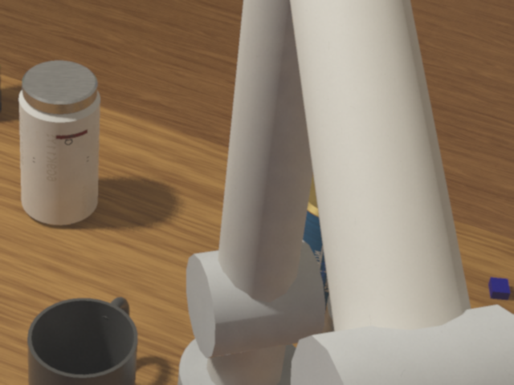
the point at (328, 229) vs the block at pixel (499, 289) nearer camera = point at (328, 229)
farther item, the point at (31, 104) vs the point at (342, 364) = point at (31, 104)
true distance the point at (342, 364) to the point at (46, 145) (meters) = 0.70
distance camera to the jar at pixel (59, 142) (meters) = 1.19
